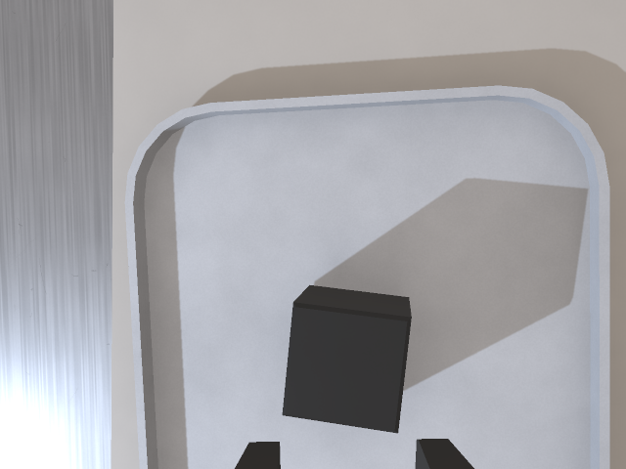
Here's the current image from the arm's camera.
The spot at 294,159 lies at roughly 26.2 cm from the camera.
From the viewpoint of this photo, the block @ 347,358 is 21.9 cm away.
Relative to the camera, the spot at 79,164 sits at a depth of 28.1 cm.
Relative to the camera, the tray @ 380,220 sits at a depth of 25.9 cm.
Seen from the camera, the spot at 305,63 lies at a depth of 26.1 cm.
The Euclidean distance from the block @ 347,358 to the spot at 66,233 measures 15.8 cm.
